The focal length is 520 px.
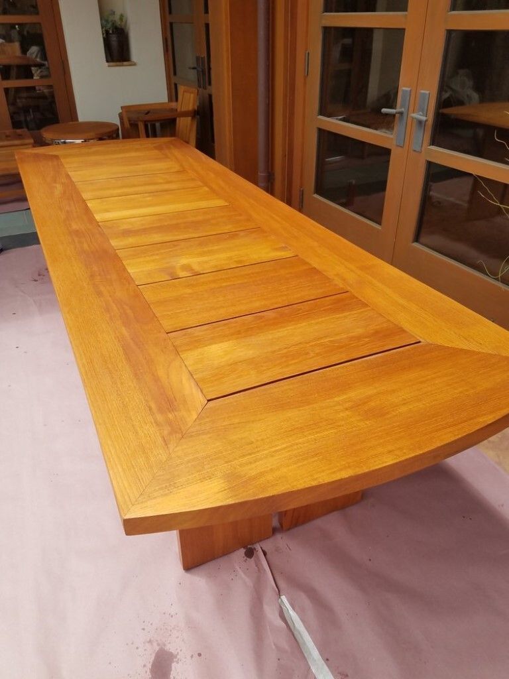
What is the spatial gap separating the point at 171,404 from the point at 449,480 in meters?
1.09

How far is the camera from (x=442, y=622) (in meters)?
1.21

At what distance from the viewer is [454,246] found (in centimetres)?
244

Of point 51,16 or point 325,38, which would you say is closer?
point 325,38

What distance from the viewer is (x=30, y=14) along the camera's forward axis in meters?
4.88

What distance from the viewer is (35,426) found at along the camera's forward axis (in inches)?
71.1

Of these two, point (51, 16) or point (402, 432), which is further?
point (51, 16)

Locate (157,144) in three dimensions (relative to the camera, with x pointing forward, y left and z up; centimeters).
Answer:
(256, 48, 97)

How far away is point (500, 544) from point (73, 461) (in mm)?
1287

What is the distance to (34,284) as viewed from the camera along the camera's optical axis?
9.23 feet

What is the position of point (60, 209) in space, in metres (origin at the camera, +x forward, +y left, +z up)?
(1.73, 0.65, 0.44)

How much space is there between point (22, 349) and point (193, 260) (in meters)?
1.24

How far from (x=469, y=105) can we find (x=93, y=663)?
2.36 m

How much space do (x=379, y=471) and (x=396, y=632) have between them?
2.24ft

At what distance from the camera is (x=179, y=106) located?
3809 millimetres

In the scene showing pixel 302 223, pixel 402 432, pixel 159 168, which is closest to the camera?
pixel 402 432

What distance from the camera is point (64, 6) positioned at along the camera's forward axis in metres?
4.70

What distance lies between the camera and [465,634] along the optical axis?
118cm

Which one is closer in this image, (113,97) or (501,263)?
(501,263)

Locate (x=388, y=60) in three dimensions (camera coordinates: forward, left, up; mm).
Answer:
(2500, -651, 1356)

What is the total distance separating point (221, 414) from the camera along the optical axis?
32.7 inches

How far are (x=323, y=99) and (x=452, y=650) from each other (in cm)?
282

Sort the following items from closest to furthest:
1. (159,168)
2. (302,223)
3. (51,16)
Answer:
(302,223) < (159,168) < (51,16)
